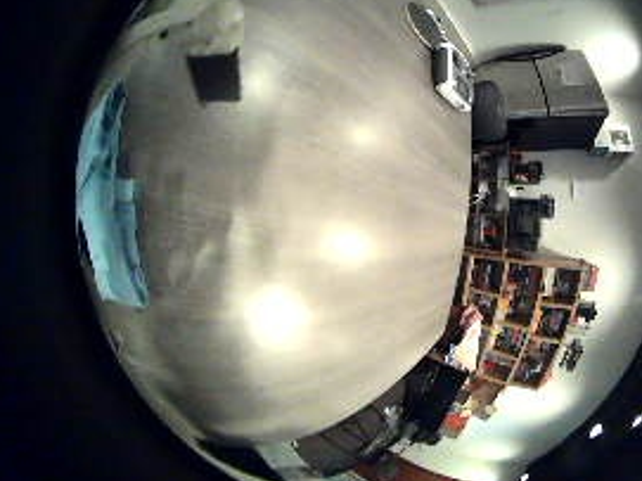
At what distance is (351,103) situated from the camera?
0.186 m

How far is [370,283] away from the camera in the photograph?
0.262 metres

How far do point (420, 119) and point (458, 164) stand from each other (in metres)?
0.205

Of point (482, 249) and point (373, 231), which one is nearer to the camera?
point (373, 231)

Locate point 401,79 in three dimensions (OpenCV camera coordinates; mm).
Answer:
(115, -279, 205)

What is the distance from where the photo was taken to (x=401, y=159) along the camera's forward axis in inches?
9.55

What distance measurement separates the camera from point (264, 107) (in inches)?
6.02

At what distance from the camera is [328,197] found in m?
0.206

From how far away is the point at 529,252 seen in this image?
38.77 inches

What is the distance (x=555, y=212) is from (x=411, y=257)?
6.856 ft

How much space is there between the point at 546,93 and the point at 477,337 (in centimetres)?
207.8

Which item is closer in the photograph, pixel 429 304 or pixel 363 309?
pixel 363 309

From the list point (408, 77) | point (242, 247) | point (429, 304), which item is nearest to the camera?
point (242, 247)

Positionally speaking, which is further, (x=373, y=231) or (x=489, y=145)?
(x=489, y=145)

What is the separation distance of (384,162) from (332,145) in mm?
88

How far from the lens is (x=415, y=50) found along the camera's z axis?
19.9 cm

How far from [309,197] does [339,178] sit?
4.5cm

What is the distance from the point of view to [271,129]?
0.533 ft

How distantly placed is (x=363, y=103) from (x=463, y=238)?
46.4cm

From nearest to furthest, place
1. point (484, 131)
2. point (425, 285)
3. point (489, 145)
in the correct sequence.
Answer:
point (425, 285) → point (484, 131) → point (489, 145)

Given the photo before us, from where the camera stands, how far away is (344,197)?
8.43 inches

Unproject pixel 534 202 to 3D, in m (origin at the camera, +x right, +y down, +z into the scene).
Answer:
(1.775, -0.210, 0.757)

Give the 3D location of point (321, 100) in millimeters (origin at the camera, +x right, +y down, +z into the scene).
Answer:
(-13, -156, 171)
